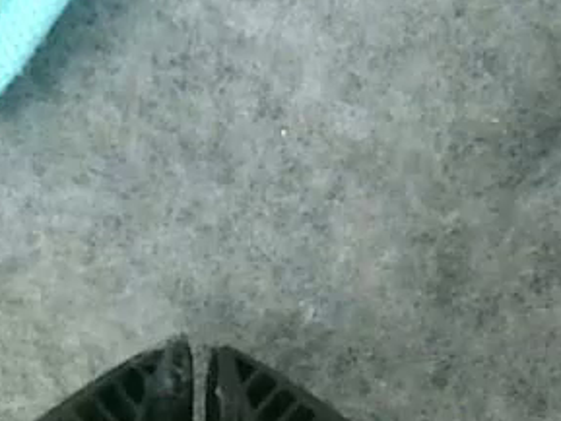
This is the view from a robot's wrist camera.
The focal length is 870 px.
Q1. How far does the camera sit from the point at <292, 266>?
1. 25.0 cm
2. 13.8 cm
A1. 2

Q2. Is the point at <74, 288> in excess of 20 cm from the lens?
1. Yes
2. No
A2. 2

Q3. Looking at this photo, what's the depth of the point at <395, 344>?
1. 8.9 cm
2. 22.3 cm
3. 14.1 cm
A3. 3

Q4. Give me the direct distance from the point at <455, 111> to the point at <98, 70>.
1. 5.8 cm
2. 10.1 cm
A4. 1

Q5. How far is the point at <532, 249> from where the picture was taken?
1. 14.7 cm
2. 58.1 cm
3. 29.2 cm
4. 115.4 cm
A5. 1

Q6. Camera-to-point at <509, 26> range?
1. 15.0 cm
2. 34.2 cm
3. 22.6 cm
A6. 1

